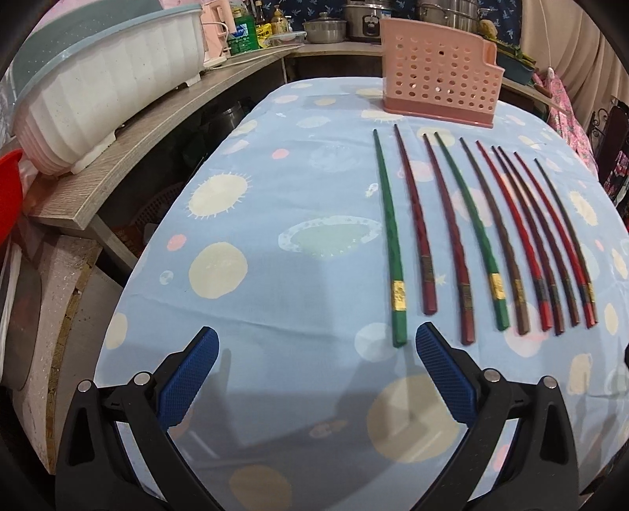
How much distance separates the camera from pixel (469, 95)? (Unit: meters) Tell me briefly.
0.234m from the camera.
Pixel (165, 239) vs pixel (411, 372): how much deeper into the scene is the first? (Unit: meters) Tell me briefly.
Approximately 0.078m.
What's the depth to pixel (141, 201)? (Unit: meters) Tell me briefly.
Maybe 0.530m.
I'm wondering how far pixel (281, 398) is from pixel (129, 272). (Unit: meters) Tell me briefly.
About 0.303m, straight-line.
From the viewpoint of this shot, is pixel (281, 398) under 0.072m away? Return a boolean.
false
Pixel (469, 95) is how far from pixel (165, 239)? (Unit: meters) Tell me briefly.
Estimated: 0.417m.
Please verify whether the lens is less than 0.4m from pixel (264, 282). Return a boolean.
true
Range to pixel (129, 272)? (Unit: meters) Tell me briefly.
About 0.274m from the camera.
